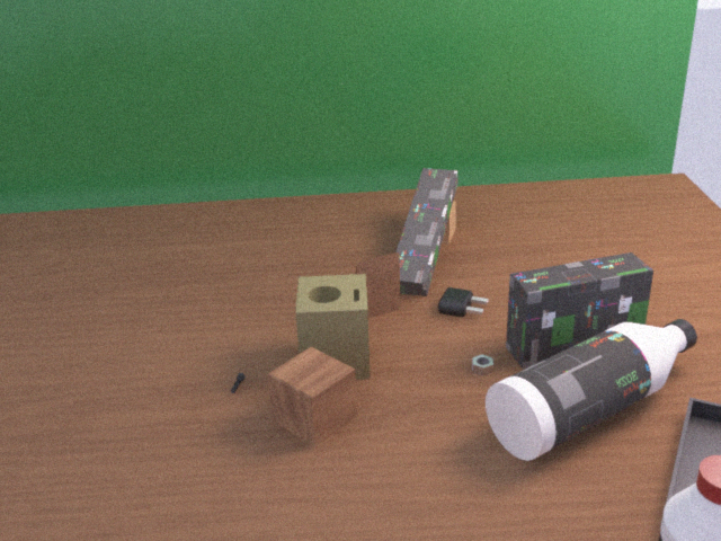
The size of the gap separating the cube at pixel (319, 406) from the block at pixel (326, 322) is 0.019m.
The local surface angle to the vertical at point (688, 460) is 90 degrees.
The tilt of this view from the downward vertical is 61 degrees.
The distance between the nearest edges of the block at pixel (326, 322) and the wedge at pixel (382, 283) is 0.039m.
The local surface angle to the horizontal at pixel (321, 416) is 90 degrees.
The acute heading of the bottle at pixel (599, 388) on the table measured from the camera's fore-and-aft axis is 57 degrees.
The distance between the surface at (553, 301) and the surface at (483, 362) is 0.093m.
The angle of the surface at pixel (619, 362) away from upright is 55 degrees.
